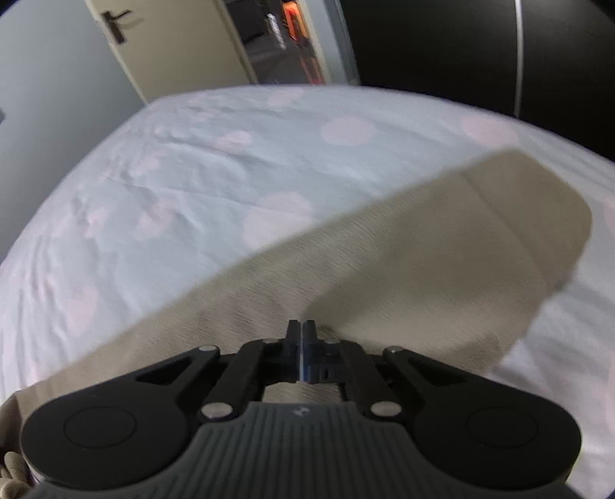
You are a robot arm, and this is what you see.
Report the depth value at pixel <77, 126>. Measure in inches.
41.4
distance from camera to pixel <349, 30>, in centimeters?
98.4
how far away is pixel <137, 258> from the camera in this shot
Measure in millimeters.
269
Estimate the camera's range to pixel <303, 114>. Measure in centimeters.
34.9
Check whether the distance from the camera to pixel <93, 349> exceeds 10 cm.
Yes.
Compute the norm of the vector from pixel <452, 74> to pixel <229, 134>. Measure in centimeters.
102.6
